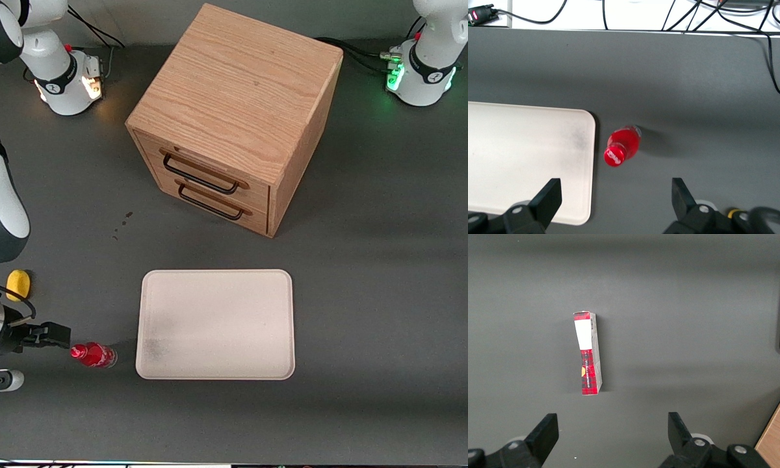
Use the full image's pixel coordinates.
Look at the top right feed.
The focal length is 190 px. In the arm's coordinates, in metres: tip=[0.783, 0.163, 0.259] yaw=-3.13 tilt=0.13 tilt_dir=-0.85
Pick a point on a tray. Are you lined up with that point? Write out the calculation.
Tray: at (526, 160)
Going straight down, the gripper lands at: (625, 156)
Gap right in the picture ≈ -0.257 m
Gap up in the picture ≈ -0.055 m
Picture right, in the arm's axes = (cos(yaw), sin(yaw)) = (cos(-3.13), sin(-3.13)) = (-1.000, -0.012)
Picture up, in the arm's axes = (-sin(yaw), cos(yaw)) = (0.012, -1.000)
Move = gap right * picture right + gap up * picture up = -0.257 * (-1.000, -0.012) + (-0.055) * (0.012, -1.000) = (0.256, 0.058) m
Goal = tip + move = (0.783, 0.163) + (0.256, 0.058) = (1.039, 0.221) m
Length of the move = sqrt(0.256^2 + 0.058^2) = 0.262 m
Lined up (within 0.02 m)? 0.262 >= 0.02, so no
